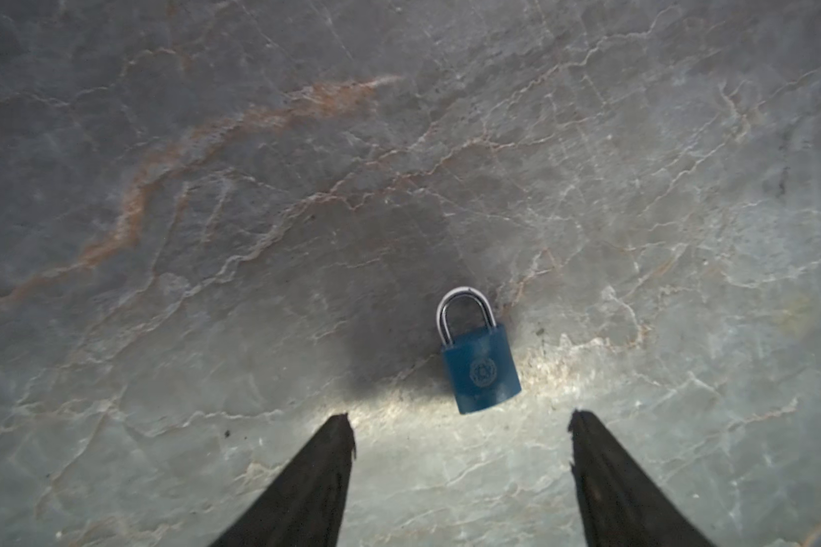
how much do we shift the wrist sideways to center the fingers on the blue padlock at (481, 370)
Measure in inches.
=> right: 0.4 in
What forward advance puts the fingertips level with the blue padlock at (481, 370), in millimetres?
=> roughly 27 mm
